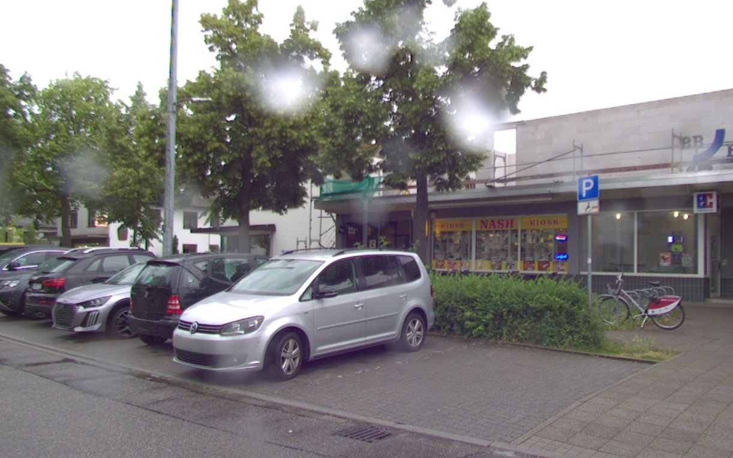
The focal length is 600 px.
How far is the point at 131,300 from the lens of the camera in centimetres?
987

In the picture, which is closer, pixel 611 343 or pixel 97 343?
pixel 611 343

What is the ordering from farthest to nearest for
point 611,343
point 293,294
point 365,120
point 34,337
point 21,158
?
point 21,158 → point 365,120 → point 34,337 → point 611,343 → point 293,294

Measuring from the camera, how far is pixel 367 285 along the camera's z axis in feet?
28.9

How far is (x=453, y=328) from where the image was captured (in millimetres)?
11180

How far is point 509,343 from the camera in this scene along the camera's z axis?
1009 centimetres

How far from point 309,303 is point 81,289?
6.12 metres

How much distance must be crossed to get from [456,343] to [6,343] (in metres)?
8.27

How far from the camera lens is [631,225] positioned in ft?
74.7

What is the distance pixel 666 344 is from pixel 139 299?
8.84 m

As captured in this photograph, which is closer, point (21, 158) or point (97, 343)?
point (97, 343)

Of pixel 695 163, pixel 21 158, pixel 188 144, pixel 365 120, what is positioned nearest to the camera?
pixel 365 120

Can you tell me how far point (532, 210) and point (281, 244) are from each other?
1907cm

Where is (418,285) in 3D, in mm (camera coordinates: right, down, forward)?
(845, 893, 9695)

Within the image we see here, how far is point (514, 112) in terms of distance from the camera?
708 inches

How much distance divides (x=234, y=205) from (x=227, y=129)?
4.23 metres

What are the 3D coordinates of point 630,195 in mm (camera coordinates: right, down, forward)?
(8495, -1049, 18888)

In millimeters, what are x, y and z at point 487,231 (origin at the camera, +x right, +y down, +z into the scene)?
(4783, 111, 23304)

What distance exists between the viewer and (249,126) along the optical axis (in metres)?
24.1

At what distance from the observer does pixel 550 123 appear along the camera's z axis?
2117 centimetres

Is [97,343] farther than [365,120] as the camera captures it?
No

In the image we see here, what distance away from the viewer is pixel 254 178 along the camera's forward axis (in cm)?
2574

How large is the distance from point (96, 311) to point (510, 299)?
7.39 meters
